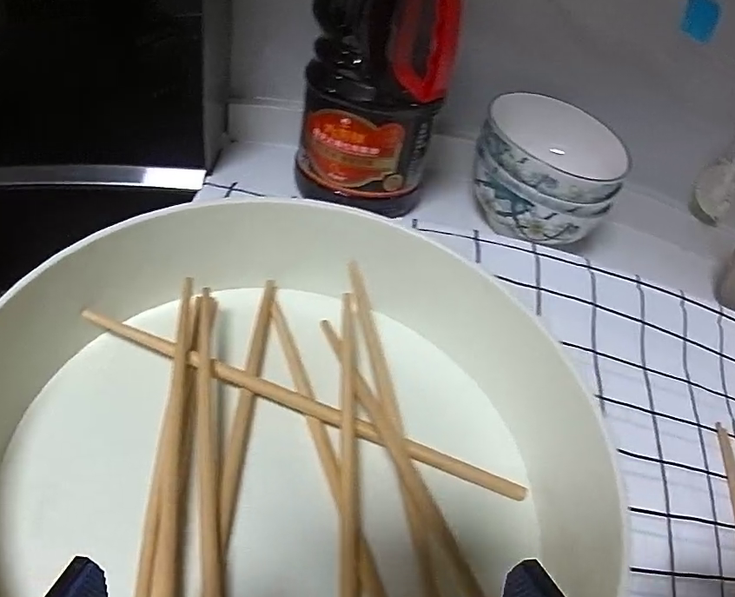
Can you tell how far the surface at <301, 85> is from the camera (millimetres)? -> Approximately 437 millimetres.
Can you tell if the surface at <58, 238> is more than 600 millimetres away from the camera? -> No
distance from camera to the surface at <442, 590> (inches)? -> 8.0 inches or so.
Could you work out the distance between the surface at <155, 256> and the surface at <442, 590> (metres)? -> The distance is about 0.214 metres.
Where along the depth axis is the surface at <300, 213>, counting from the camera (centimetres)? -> Its depth is about 27.5 centimetres.
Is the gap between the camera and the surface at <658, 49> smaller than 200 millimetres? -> No
